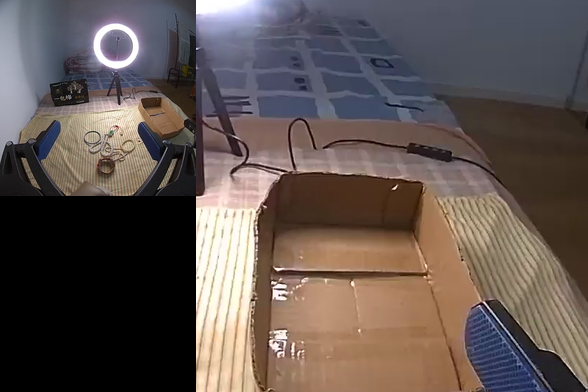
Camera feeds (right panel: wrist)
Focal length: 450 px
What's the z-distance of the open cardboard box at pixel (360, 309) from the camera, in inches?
15

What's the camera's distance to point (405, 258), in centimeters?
46

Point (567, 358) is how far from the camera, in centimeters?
39

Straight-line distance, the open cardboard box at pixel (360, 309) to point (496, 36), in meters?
1.80

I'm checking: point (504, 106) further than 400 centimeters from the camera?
no

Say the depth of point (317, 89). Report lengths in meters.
0.91

